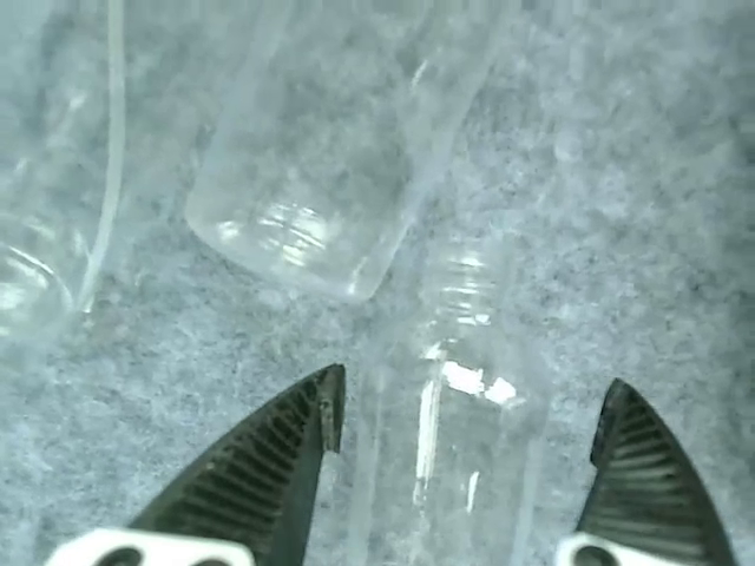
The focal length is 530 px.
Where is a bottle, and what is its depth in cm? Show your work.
Location: (454, 397)
Opposite edges: (360, 396), (547, 412)
Apparent span = sqrt((547 - 360)^2 + (412 - 396)^2) = 188 px
Real span ≈ 5.0 cm
Distance = focal length * real span / apparent span = 530 * 5.0 / 188 = 14.1 cm
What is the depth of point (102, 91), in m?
0.121
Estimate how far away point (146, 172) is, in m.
0.125
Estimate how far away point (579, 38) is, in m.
0.121
